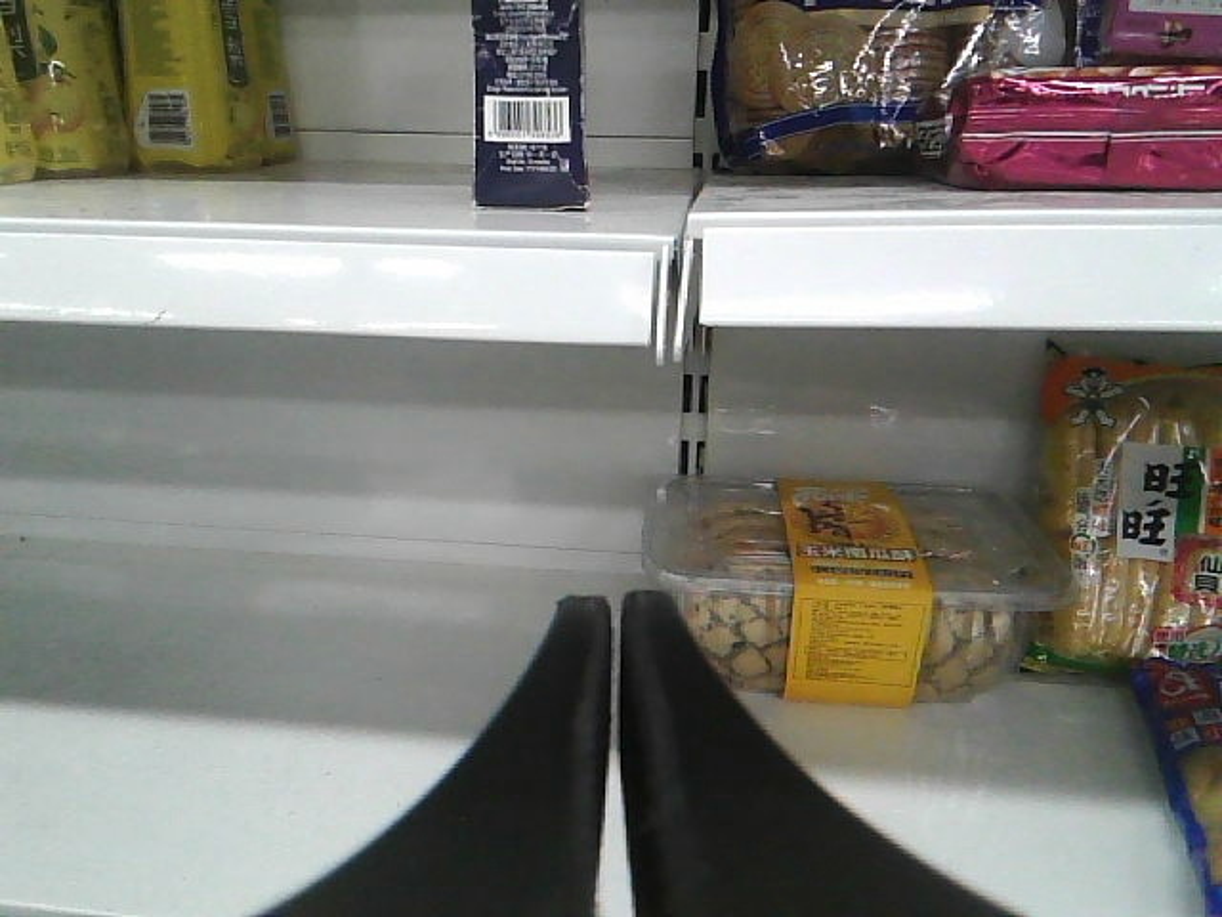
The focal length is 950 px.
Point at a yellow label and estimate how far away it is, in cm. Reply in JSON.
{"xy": [850, 595], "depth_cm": 51.4}
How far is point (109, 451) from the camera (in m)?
0.732
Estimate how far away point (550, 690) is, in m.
0.090
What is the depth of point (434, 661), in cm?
60.3
